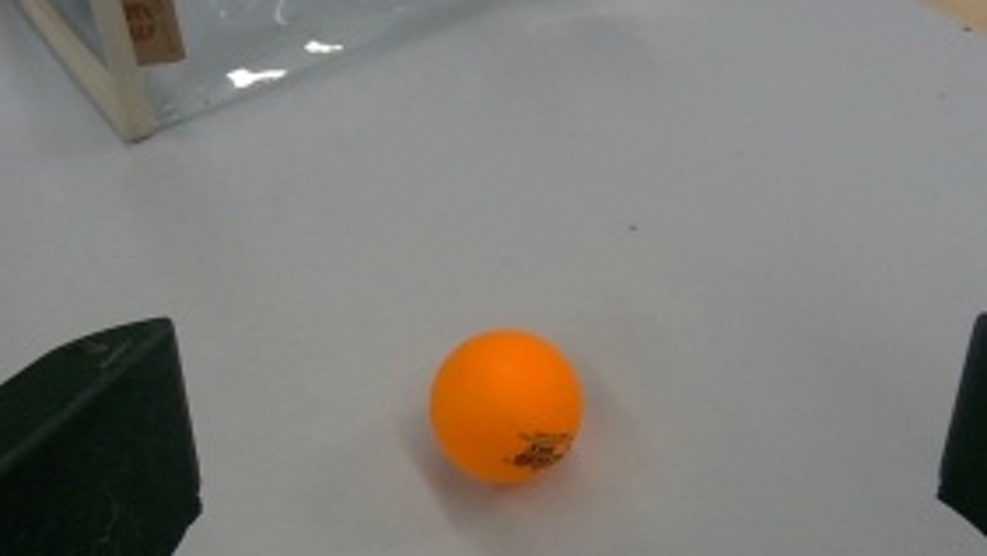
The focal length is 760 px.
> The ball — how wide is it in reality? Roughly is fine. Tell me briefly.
That'd be about 4 cm.
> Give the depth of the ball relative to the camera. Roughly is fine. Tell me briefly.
19 cm or so.
